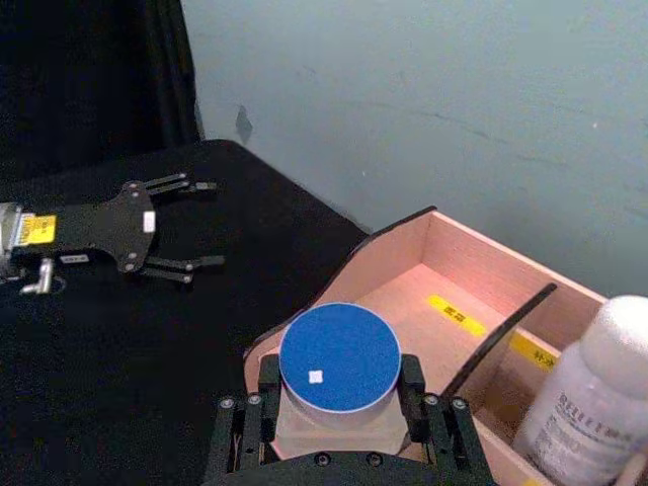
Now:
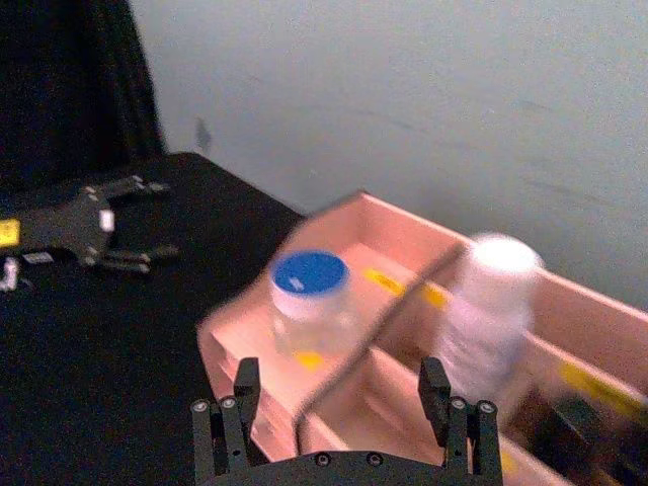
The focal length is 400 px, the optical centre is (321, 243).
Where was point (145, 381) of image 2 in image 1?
[184, 399]
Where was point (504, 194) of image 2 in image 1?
[598, 222]
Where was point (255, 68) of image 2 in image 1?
[307, 58]
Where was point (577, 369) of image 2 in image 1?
out of view
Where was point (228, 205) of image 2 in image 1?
[269, 201]
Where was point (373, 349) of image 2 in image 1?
hidden
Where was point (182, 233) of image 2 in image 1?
[222, 231]
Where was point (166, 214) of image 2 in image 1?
[205, 208]
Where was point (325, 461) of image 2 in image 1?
on the gripper
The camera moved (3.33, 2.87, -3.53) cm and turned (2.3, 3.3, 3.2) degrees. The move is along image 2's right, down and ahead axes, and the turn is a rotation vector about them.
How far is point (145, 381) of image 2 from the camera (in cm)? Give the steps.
Same point in image 1: (184, 399)
Lens distortion: small
Corrected for the turn = (184, 399) rotated by (-2.3, -3.3, -3.2) degrees = (165, 430)
Disparity in y = 430 - 381 = 49 px
Pixels from centre = 430 - 243 = 187 px
Depth = (focal length * move down - pixels from centre * move ahead) / disparity = (400 * 2.87 - 187 * (-3.53)) / 49 = (1148 - (-660.11)) / 49 = 1808.11 / 49 = 36.9 cm
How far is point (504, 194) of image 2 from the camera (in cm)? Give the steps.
Same point in image 1: (598, 222)
Lens distortion: small
Corrected for the turn = (598, 222) rotated by (-2.3, -3.3, -3.2) degrees = (564, 224)
Disparity in x = 564 - 504 = 60 px
Pixels from centre = 564 - 321 = 243 px
Depth = (focal length * move right - pixels from centre * move ahead) / disparity = (400 * 3.33 - 243 * (-3.53)) / 60 = (1332 - (-857.79)) / 60 = 2189.79 / 60 = 36.5 cm
